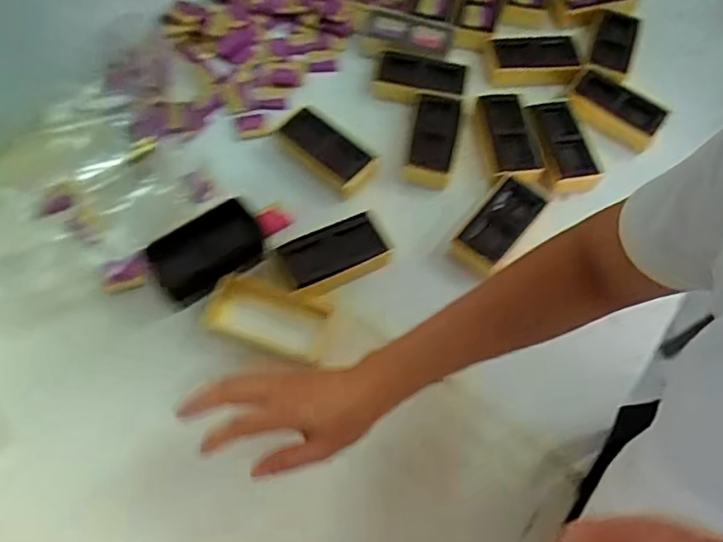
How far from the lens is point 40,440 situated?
0.532 meters

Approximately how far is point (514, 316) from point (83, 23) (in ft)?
3.442

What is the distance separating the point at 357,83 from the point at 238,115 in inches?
6.19

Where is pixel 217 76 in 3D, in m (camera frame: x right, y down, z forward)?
(-0.177, -0.238, 0.747)

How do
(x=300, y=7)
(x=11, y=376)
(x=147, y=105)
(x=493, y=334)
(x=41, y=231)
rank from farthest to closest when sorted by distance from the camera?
(x=300, y=7)
(x=147, y=105)
(x=41, y=231)
(x=11, y=376)
(x=493, y=334)

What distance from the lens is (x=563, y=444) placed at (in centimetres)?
57.7

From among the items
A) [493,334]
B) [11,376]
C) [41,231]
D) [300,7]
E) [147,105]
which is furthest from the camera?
[300,7]

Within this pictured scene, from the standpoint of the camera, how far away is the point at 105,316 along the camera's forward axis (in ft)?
1.924

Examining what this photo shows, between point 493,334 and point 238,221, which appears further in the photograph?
point 238,221

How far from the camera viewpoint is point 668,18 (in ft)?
2.686

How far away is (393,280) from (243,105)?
0.958ft

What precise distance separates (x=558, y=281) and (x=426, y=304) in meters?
0.181

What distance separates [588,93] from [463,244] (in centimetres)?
27.1

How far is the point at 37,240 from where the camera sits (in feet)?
2.055

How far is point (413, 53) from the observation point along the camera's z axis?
73.5 centimetres

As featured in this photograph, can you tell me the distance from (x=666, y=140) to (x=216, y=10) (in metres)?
0.579

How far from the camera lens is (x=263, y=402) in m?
0.424

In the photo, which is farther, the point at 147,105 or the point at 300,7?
the point at 300,7

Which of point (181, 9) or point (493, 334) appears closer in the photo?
point (493, 334)

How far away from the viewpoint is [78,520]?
0.514 metres

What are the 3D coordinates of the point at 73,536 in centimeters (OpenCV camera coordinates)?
(-24.0, 22.1, 50.8)

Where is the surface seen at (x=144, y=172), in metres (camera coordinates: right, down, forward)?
(-0.234, -0.106, 0.656)

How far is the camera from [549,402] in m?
0.584
